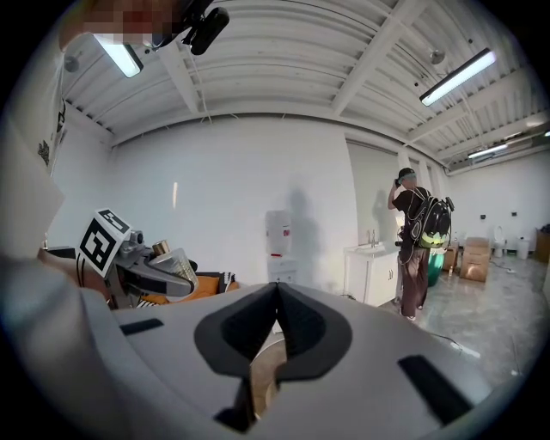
- the surface at 388,289 / the surface at 353,256 distance: 0.62 m
- nearest pick (the surface at 296,119, the surface at 388,289): The surface at 388,289
- more distant: the surface at 331,122 or the surface at 255,112: The surface at 331,122
- the surface at 340,258 distance from viewpoint: 1.65 m
- camera-to-surface at 171,247 distance: 1.41 m
